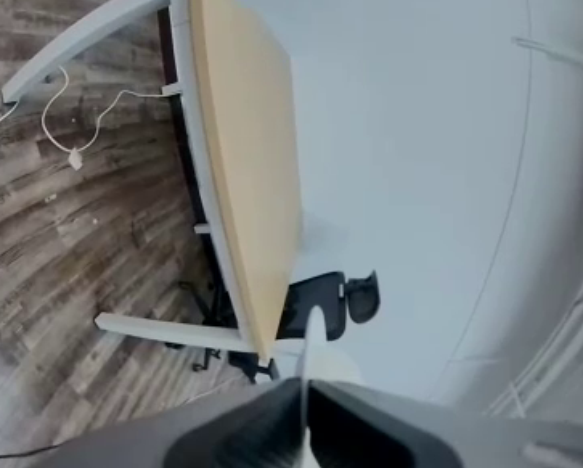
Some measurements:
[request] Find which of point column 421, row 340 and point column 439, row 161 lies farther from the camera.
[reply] Point column 421, row 340
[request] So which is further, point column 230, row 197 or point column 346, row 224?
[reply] Point column 346, row 224
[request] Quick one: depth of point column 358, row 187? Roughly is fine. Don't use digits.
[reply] One hundred forty-three centimetres
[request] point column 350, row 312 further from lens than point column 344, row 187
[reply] No
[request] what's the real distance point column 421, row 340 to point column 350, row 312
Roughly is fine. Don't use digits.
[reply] One hundred twenty-eight centimetres
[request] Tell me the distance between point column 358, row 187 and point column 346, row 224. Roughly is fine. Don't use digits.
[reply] Twenty-five centimetres
